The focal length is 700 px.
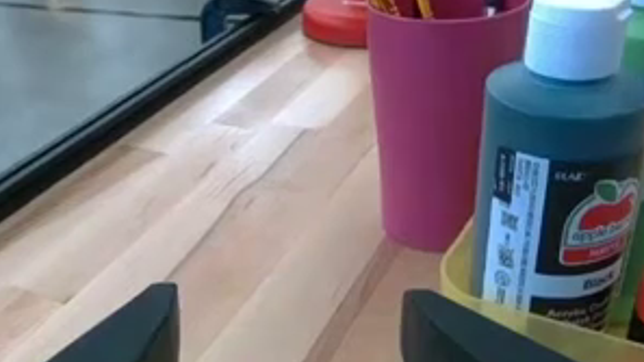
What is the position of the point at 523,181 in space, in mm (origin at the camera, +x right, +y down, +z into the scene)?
(61, 0, 227)

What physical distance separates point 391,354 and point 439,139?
104 millimetres

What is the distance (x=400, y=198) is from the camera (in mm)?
377

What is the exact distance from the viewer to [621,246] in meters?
0.243

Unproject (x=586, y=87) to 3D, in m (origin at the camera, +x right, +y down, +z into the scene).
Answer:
(0.078, -0.028, 0.222)

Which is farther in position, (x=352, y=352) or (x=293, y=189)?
(x=293, y=189)

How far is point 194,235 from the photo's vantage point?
0.398 metres

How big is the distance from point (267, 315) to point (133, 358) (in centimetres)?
26.8

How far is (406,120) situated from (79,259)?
19.2 centimetres

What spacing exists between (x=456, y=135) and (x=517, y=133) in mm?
123

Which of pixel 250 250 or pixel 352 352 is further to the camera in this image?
pixel 250 250

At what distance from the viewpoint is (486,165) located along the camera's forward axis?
0.787ft

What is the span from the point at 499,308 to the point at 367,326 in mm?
103

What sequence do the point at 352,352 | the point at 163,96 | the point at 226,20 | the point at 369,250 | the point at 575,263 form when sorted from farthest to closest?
the point at 226,20 > the point at 163,96 > the point at 369,250 > the point at 352,352 > the point at 575,263

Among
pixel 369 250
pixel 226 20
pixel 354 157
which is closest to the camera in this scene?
pixel 369 250

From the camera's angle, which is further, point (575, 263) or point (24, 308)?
point (24, 308)

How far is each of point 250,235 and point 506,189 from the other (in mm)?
194

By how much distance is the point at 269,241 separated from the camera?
39.3 cm

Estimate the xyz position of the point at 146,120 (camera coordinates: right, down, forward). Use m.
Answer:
(-0.137, -0.047, 0.535)

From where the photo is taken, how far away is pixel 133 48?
103.04 inches

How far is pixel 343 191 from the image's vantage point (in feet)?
1.424

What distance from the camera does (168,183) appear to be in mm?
451

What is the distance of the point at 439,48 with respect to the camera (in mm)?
323
